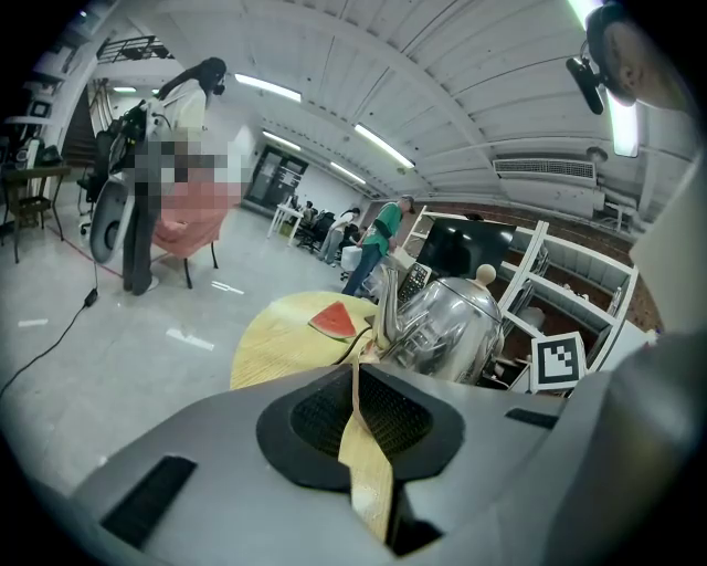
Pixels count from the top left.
- Guess how far the spot at (293, 266) is from the lens. In m, please.
- 2.63 metres
- What's the depth of the spot at (261, 158) in this frame (m)?
- 4.20 metres
- Of the spot at (271, 210) and the spot at (400, 165), is the latter farther from the camera?
- no
- Guess how far the spot at (329, 338) is from the lens. In m, please.
- 0.30 metres
- I want to know how far the spot at (241, 291) is from the camera. In m, please.
- 1.41 metres
